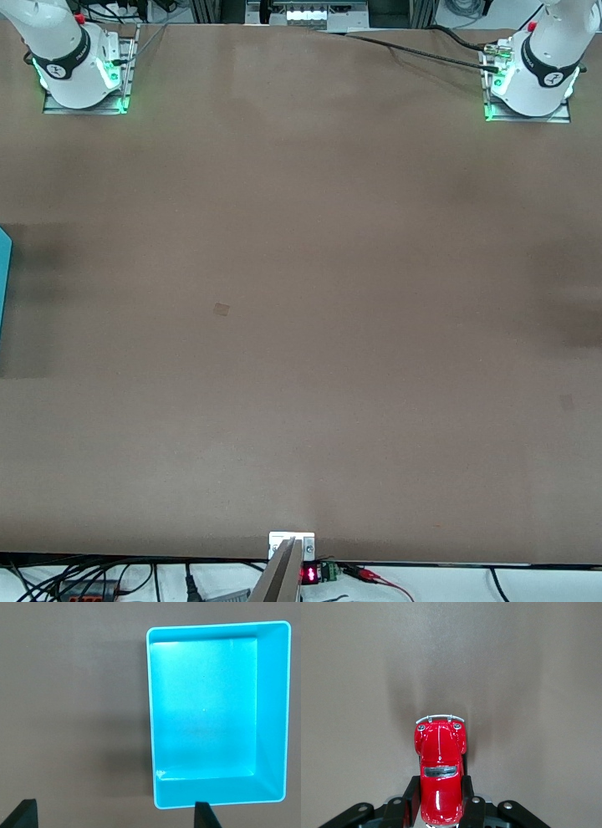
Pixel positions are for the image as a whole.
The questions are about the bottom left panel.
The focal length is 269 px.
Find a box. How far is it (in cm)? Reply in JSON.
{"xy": [272, 709], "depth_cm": 50.4}
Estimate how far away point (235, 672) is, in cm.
54.9
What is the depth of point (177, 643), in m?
0.539
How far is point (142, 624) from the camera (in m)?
0.534
